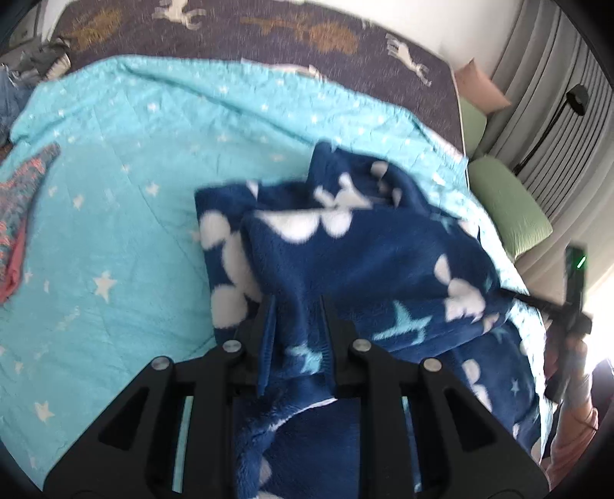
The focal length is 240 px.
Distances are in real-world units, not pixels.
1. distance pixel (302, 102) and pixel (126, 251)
Approximately 51.9 centimeters
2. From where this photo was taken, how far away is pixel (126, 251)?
Approximately 16.4 centimeters
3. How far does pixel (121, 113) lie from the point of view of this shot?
Approximately 35.8 centimeters
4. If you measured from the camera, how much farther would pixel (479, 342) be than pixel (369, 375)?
Approximately 12.8 centimeters
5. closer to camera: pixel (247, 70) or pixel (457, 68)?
Pixel (247, 70)
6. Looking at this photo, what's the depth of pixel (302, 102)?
Approximately 51.3 centimeters
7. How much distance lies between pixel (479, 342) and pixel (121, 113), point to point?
Approximately 73.5 centimeters
